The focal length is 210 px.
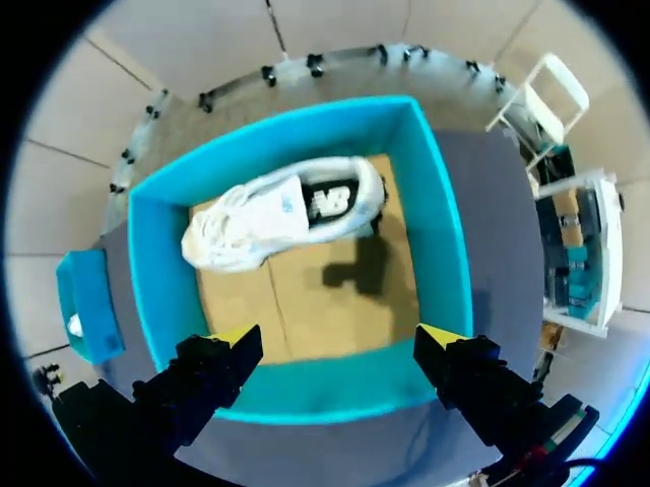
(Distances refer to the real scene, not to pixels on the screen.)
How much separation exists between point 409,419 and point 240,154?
51.2cm

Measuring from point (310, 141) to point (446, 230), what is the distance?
179mm

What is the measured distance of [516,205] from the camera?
0.997ft

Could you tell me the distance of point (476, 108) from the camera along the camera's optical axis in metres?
1.078

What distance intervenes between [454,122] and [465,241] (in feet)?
4.178

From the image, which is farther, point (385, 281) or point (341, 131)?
point (385, 281)

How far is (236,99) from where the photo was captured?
111.6cm

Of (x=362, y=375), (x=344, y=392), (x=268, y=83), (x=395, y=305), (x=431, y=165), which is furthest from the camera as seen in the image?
(x=268, y=83)

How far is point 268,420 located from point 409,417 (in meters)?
0.284

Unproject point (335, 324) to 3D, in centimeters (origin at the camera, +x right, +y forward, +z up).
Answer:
(-0.5, 30.2, -11.0)

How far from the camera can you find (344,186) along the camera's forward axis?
0.262m

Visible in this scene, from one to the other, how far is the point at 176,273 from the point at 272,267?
0.161 m

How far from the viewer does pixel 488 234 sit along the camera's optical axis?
12.02 inches

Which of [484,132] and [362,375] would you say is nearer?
[362,375]

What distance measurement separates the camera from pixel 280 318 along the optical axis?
305mm

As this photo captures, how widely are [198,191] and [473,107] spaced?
174.8 cm

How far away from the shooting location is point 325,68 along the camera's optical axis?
1.099m

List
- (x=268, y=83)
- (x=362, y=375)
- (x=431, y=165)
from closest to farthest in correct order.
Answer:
(x=431, y=165), (x=362, y=375), (x=268, y=83)

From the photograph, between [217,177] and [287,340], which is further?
[287,340]

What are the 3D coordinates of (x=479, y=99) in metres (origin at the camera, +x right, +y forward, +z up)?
(1.090, 1.074, 1.164)

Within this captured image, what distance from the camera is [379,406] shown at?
0.549 ft

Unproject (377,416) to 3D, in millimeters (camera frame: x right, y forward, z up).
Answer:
(70, 301, -307)

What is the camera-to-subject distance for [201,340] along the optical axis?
74 millimetres
